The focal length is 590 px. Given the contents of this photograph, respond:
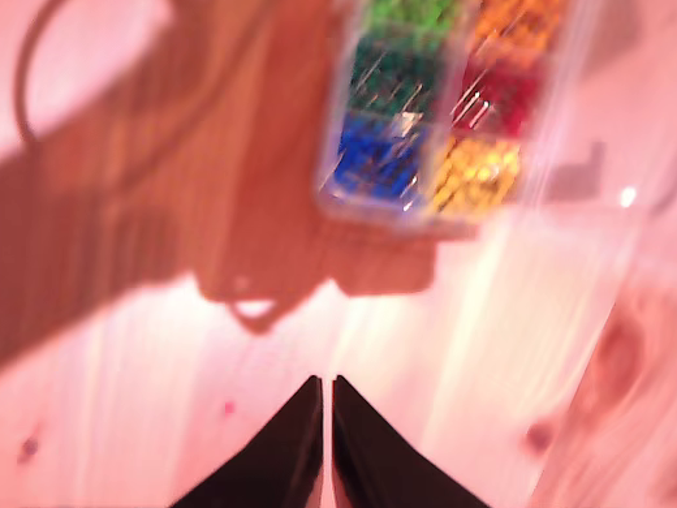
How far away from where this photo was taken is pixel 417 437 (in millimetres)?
222

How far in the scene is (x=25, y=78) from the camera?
17.2 cm

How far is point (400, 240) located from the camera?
0.652ft

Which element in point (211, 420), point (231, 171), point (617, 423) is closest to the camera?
point (231, 171)

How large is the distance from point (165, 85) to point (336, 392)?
0.359 ft

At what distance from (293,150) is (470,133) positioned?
55 millimetres

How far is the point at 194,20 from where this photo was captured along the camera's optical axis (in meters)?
0.173

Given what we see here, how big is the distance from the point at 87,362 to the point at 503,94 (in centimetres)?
16.1

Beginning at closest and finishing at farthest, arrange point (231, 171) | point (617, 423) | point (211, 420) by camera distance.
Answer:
point (231, 171)
point (211, 420)
point (617, 423)

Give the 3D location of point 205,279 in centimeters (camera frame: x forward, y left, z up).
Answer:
(19.5, 4.5, -0.8)

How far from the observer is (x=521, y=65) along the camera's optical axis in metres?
0.179

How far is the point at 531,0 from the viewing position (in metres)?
0.174

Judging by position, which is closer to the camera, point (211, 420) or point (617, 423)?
point (211, 420)

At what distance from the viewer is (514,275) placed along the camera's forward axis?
20.7 centimetres

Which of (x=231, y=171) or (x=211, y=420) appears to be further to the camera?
(x=211, y=420)

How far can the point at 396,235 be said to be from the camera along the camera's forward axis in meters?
0.198

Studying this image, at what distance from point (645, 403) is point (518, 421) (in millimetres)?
49

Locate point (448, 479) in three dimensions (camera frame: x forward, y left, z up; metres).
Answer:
(0.086, -0.016, -0.033)

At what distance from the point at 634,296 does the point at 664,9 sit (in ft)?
0.310

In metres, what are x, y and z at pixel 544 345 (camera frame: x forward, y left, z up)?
(0.216, -0.075, -0.033)

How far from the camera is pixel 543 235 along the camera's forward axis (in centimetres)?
20.4

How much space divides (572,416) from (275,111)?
0.516ft
